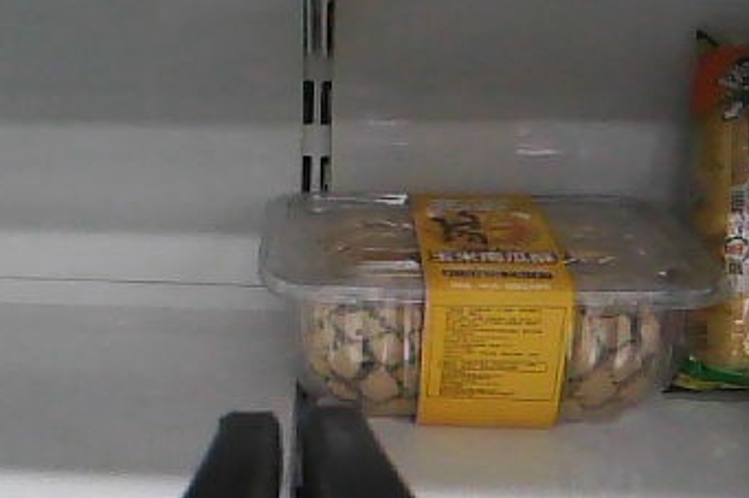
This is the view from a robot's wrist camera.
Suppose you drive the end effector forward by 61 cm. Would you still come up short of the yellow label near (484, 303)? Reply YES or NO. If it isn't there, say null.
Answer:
NO
